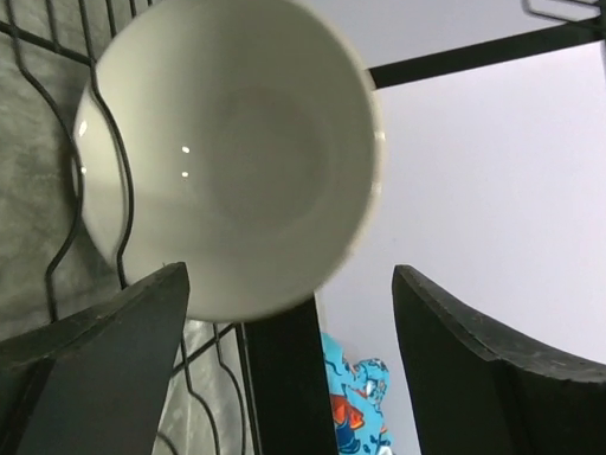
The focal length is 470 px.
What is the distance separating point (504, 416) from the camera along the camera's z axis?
66mm

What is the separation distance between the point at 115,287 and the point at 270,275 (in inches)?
2.92

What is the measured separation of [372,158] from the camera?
0.148 meters

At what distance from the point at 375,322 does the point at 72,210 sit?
1.704 feet

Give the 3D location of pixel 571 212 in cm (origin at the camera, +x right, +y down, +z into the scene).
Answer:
(34.6, -1.9, 59.5)

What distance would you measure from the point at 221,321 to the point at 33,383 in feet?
0.316

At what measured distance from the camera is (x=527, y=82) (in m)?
0.615

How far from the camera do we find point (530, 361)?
0.072 m

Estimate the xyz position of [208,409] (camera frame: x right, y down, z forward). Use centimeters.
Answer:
(-5.2, 10.0, 25.7)

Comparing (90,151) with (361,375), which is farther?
(361,375)

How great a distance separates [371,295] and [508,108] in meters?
0.313

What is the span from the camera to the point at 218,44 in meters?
0.165

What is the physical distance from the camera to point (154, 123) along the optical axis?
17.8cm

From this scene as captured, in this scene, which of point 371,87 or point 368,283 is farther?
point 368,283

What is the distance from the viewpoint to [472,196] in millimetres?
624

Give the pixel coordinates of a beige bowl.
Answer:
(230,148)

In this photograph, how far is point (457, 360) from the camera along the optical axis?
8.7 centimetres

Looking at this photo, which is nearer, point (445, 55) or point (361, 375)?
point (445, 55)
